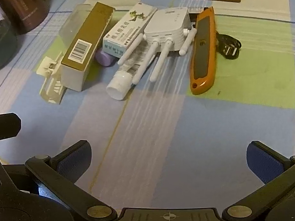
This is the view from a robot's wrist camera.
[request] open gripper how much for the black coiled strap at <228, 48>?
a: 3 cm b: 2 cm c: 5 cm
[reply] a: 3 cm
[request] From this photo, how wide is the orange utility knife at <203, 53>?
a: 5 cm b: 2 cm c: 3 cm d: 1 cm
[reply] c: 3 cm
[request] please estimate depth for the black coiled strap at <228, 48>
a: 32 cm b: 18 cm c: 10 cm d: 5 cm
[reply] a: 32 cm
